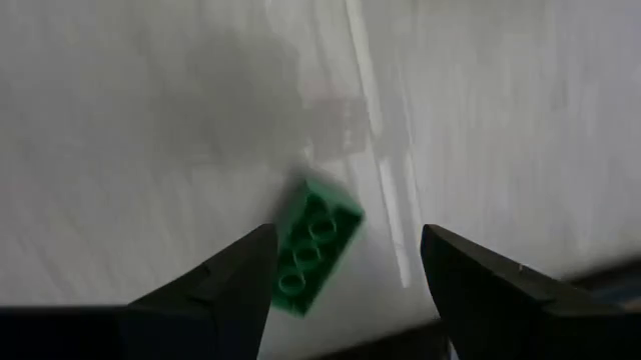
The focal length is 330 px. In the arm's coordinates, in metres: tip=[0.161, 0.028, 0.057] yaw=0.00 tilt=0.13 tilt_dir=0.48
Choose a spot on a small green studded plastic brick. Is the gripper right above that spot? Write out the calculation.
Small green studded plastic brick: pixel (316, 225)
Where the gripper would land: (325, 178)
Error right in the picture ≈ -0.006 m
Error up in the picture ≈ -0.019 m
Picture right, in the arm's axes = (cos(yaw), sin(yaw)) = (cos(0.00), sin(0.00)) = (1.000, 0.000)
Picture up, in the arm's axes = (-sin(yaw), cos(yaw)) = (0.000, 1.000)
Move = error right × picture right + error up × picture up = -0.006 × (1.000, 0.000) + (-0.019) × (0.000, 1.000) = (-0.006, -0.019) m
Goal = tip + move = (0.161, 0.028) + (-0.006, -0.019) = (0.155, 0.009) m
Length of the move = √((-0.006)² + (-0.019)²) = 0.01992 m
Lined up (within 0.02 m)? 0.01992 < 0.02, so yes
